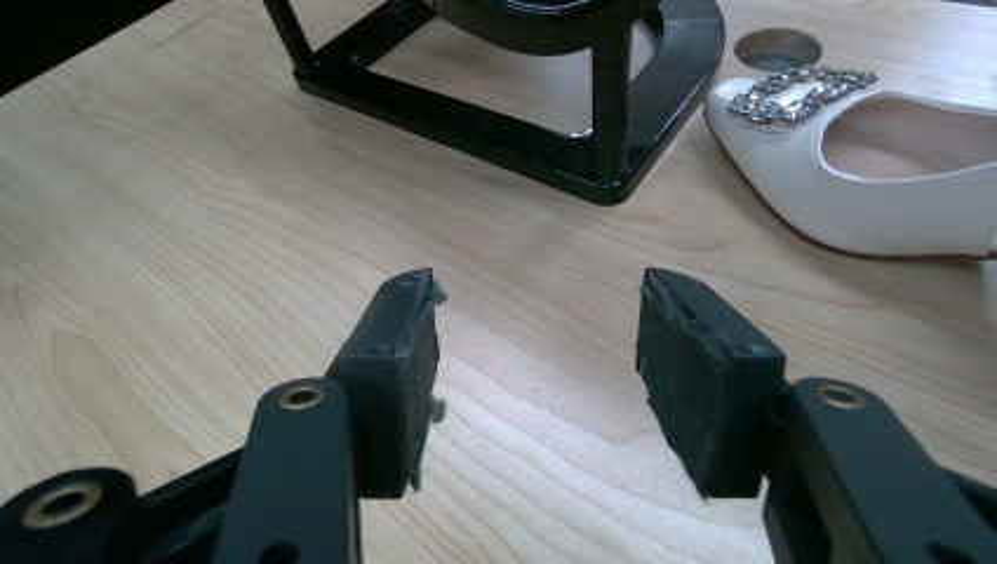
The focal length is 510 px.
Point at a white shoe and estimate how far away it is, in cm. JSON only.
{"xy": [850, 182], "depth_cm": 19.6}
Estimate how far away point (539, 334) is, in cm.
22.5
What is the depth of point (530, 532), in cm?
17.9
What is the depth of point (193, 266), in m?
0.29
